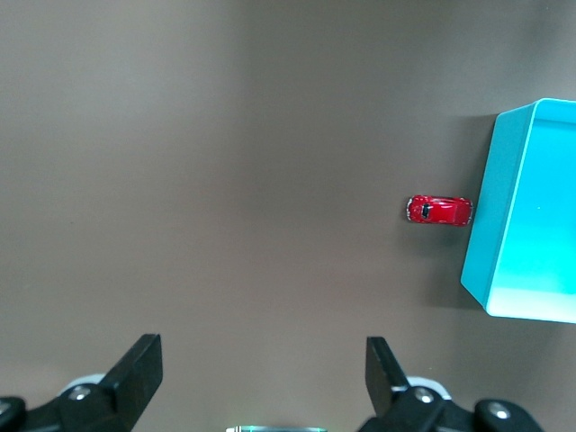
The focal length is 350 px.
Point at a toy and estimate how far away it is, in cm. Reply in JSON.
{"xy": [438, 210], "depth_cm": 56.8}
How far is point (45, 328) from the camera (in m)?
0.628
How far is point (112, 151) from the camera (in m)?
0.565
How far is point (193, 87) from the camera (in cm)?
54.7
